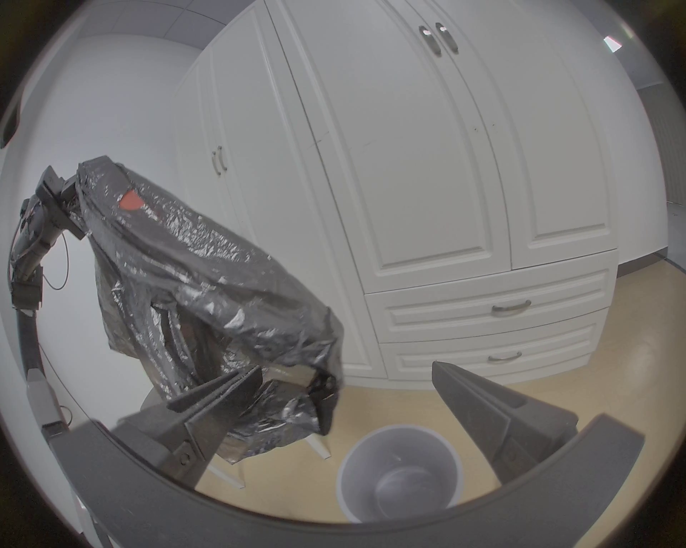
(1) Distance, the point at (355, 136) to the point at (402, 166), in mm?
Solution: 137
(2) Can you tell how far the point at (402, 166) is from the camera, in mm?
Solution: 375
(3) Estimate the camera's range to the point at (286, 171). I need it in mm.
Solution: 484
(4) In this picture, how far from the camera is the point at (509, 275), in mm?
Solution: 358
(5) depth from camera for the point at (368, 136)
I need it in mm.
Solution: 374
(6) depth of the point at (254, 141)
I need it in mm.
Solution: 482
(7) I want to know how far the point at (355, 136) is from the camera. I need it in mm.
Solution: 385
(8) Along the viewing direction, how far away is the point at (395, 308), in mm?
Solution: 511
